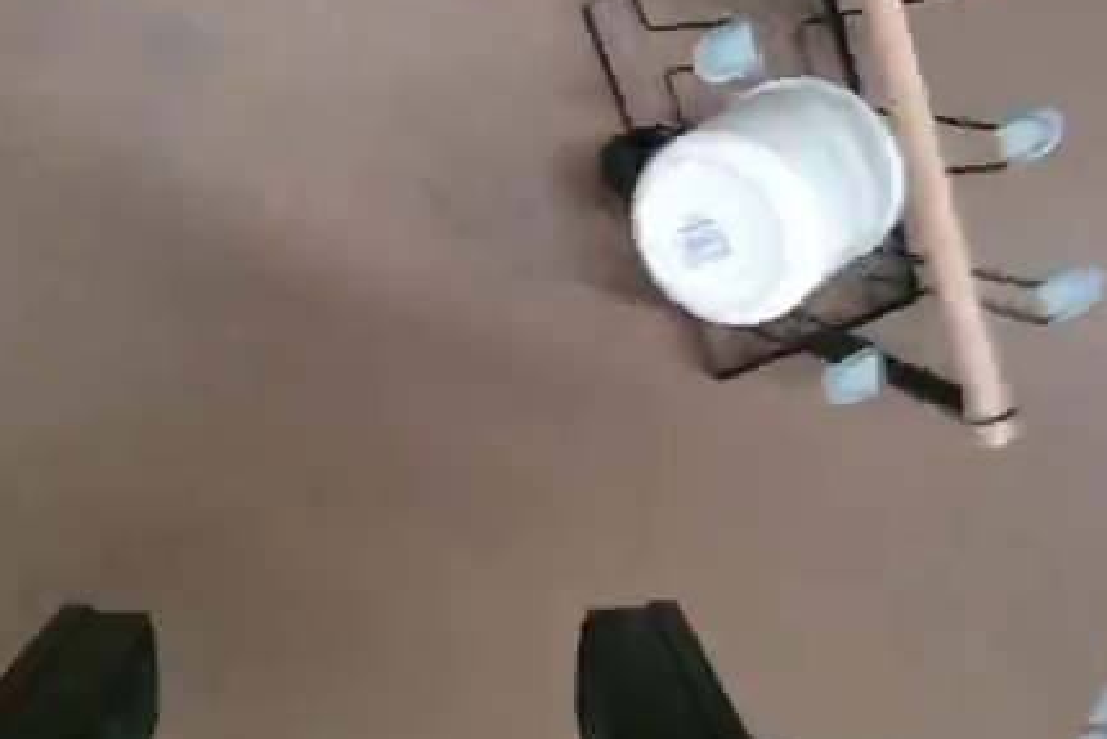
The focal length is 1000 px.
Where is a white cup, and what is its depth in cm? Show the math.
Position in the image: (763, 202)
Endpoints: (713, 114), (823, 285)
Apparent size = √((823 - 713)² + (285 - 114)²) = 203 px
Actual size ≈ 8.7 cm
Distance = focal length · actual size / apparent size = 1000 · 8.7 / 203 = 42.9 cm
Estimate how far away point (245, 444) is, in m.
0.57
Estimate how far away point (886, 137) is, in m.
0.44
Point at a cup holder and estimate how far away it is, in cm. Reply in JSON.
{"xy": [910, 173], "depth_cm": 39.2}
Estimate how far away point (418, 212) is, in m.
0.55
